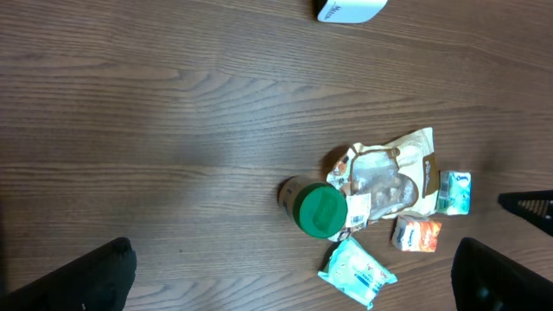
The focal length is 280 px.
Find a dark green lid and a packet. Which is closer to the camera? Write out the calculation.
Dark green lid: pixel (320, 203), depth ≈ 33.8 cm
Packet: pixel (354, 272), depth ≈ 43.7 cm
Depths: 33.8 < 43.7
Closer: dark green lid
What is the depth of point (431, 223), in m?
0.463
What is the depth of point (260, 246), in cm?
40.9
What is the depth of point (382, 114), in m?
0.452
